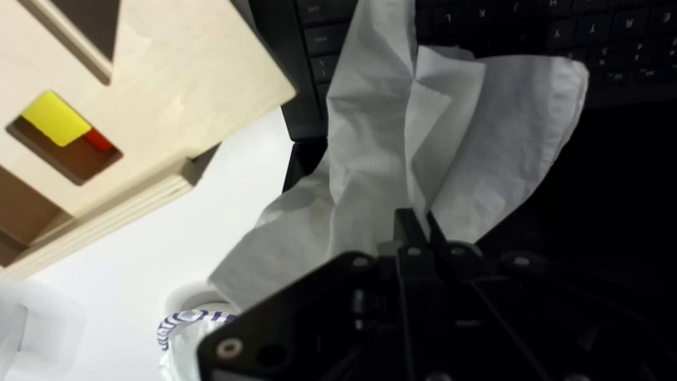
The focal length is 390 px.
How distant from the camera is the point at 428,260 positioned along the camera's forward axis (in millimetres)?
122

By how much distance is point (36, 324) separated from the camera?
48.2 cm

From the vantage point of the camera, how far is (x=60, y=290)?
43.4 cm

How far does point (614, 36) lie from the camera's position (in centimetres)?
22.3

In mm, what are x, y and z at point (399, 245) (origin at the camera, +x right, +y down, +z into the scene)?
(21, 19, 139)

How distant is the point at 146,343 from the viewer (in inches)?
19.30

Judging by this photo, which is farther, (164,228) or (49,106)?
(164,228)

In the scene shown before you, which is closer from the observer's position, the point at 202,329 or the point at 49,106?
the point at 49,106

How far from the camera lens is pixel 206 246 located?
1.220 feet

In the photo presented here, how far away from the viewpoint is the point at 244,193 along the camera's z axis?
32.8 cm

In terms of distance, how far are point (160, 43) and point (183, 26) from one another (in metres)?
0.012

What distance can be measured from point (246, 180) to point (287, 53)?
0.379ft

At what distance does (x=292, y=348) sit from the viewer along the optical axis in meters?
0.088

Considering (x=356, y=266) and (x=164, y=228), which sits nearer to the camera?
(x=356, y=266)

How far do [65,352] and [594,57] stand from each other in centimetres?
66.6

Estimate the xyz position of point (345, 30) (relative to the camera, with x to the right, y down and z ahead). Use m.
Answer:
(0.002, -0.097, 0.233)

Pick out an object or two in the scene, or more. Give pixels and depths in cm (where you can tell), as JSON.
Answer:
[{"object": "crumpled white tissue", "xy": [371, 158]}, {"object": "keyboard", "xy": [592, 28], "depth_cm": 22.1}]

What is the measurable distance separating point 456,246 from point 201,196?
261mm
